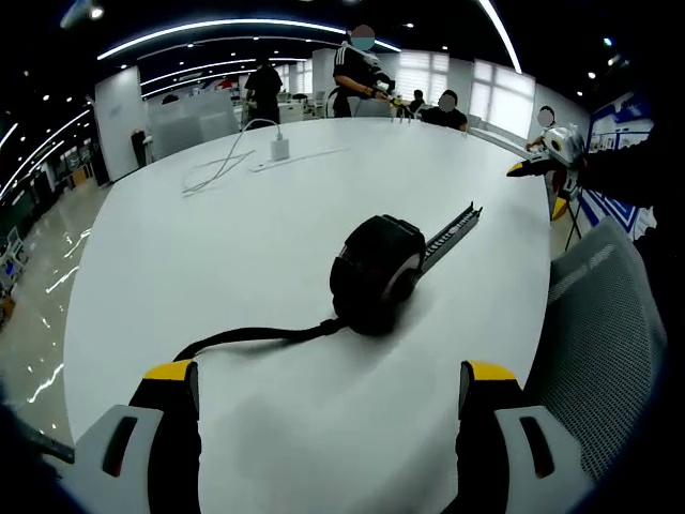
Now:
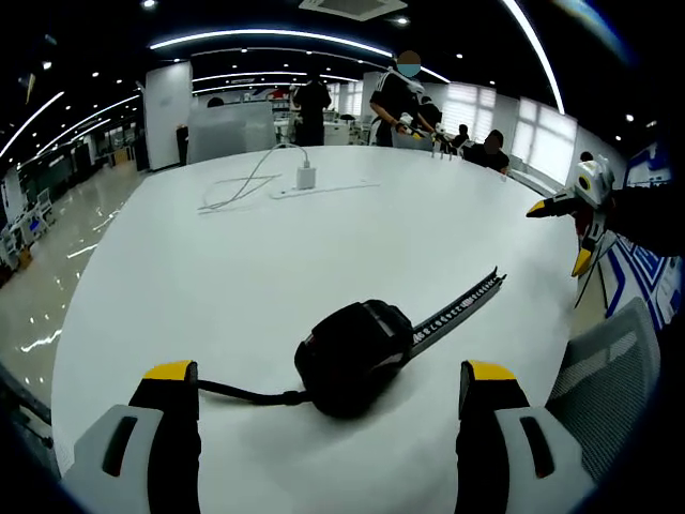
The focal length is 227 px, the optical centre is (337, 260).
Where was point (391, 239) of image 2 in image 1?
[372, 190]
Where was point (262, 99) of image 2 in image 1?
[212, 91]
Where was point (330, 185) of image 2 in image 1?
[303, 154]
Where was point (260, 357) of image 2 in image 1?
[284, 301]
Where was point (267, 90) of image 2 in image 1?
[215, 82]
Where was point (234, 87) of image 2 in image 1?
[183, 84]
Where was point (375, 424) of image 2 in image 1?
[408, 336]
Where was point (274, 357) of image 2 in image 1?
[298, 298]
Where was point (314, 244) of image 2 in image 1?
[304, 202]
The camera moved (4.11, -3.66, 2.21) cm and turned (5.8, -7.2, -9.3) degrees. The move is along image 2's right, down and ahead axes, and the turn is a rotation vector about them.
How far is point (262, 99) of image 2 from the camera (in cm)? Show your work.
Match in image 1: (212, 91)
Lens distortion: too large to triangulate
Depth by eye ≈ 489.8 cm
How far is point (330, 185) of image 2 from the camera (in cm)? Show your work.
Match in image 1: (303, 154)
Lens distortion: too large to triangulate
Depth by eye ≈ 57.4 cm
